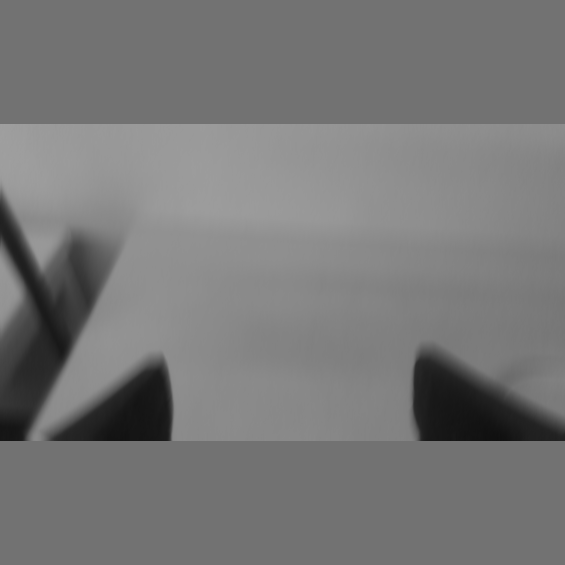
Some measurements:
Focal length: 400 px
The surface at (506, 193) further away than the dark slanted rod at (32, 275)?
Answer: yep
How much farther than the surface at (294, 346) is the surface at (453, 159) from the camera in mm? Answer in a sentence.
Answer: The depth gap between the surface at (294, 346) and the farther surface at (453, 159) is 71 mm.
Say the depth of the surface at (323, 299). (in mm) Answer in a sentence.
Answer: From the viewpoint of this photo, the surface at (323, 299) is 535 mm away.
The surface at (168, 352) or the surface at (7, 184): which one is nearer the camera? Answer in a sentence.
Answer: From the camera's viewpoint, the closer of the surface at (168, 352) and the surface at (7, 184) is the surface at (168, 352).
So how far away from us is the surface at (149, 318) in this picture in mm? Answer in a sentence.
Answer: Measured from the camera, the surface at (149, 318) is 486 mm away.
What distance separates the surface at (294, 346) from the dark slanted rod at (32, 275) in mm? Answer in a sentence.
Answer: Between the surface at (294, 346) and the dark slanted rod at (32, 275), the distance is 282 mm.
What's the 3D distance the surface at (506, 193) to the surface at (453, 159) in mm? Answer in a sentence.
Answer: From the surface at (506, 193) to the surface at (453, 159) it is 104 mm.
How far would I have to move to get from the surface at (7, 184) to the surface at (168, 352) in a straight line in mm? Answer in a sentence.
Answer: The 3D distance between the surface at (7, 184) and the surface at (168, 352) comes to 379 mm.
